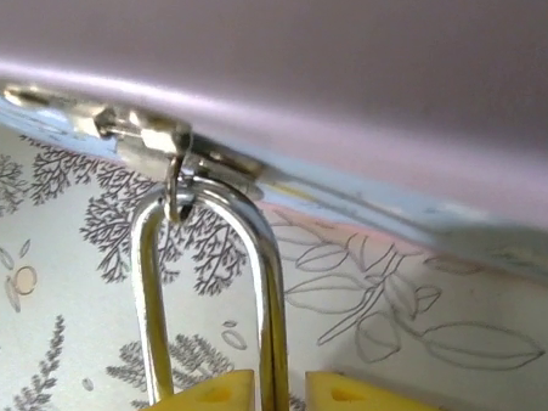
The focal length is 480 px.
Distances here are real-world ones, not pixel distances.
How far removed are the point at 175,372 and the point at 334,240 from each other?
4.7 cm

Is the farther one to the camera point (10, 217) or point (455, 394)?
point (10, 217)

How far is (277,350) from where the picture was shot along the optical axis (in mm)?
76

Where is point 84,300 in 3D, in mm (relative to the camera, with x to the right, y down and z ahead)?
(-47, 24, 118)

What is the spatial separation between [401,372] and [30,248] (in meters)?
0.10

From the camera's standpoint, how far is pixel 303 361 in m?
0.10

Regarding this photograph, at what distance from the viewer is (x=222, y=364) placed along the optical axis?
10.3 centimetres

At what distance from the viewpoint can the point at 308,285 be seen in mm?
100

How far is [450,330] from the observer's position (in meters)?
0.09

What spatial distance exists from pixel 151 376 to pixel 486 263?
70 millimetres

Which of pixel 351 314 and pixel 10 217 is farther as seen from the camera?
pixel 10 217

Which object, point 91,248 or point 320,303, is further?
point 91,248

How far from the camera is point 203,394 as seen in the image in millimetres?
80

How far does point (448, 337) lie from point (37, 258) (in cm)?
10.3

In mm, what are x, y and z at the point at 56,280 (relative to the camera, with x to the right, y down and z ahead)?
(-56, 19, 122)

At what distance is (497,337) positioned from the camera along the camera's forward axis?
8.7cm

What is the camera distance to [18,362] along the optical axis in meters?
0.12

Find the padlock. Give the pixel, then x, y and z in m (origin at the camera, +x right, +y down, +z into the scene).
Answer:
[271,311], at (0.000, 0.017, 0.074)
